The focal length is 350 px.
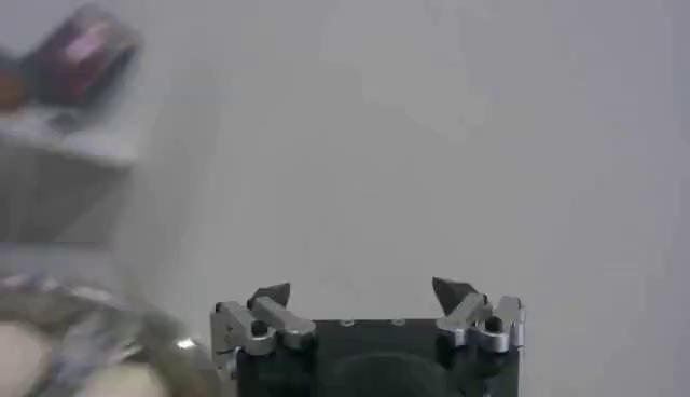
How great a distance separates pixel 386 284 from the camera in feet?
1.514

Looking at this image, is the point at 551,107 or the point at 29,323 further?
the point at 551,107

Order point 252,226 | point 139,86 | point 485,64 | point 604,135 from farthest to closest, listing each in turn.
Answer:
1. point 139,86
2. point 252,226
3. point 485,64
4. point 604,135

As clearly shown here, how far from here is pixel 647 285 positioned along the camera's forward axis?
12.84 inches

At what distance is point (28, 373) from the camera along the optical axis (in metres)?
0.290

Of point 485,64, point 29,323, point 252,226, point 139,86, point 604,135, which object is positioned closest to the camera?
point 29,323

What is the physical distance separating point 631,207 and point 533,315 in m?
0.143

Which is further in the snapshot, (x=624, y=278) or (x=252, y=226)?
(x=252, y=226)

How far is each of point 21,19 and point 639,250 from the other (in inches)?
59.70

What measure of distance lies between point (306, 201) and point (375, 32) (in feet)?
0.904

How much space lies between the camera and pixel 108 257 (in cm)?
78.1

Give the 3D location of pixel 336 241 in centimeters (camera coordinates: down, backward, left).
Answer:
(5.4, -51.0, 1.5)

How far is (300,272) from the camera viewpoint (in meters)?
0.534

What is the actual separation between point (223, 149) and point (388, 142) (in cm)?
34.1

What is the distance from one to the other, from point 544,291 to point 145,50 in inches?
39.05

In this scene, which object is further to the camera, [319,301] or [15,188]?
[15,188]

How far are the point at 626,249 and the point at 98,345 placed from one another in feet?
1.760

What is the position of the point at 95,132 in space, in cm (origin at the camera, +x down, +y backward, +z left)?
(-16.7, -81.4, 59.1)

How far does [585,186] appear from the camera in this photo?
14.25 inches

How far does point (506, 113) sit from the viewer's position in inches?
16.25

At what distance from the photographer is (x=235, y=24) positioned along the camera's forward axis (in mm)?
709

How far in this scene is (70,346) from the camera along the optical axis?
34.4 centimetres

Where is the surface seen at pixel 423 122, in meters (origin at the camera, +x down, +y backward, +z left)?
(-0.107, -0.466, -0.100)
